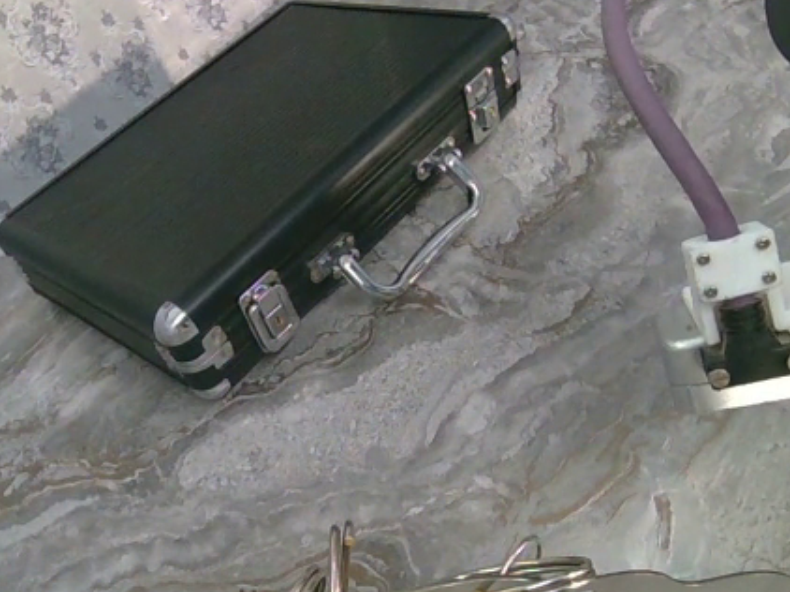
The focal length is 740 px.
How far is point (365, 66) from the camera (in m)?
0.46
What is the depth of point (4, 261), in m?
0.56
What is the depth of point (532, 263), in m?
0.39
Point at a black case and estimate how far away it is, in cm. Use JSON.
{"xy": [188, 236], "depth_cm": 38.8}
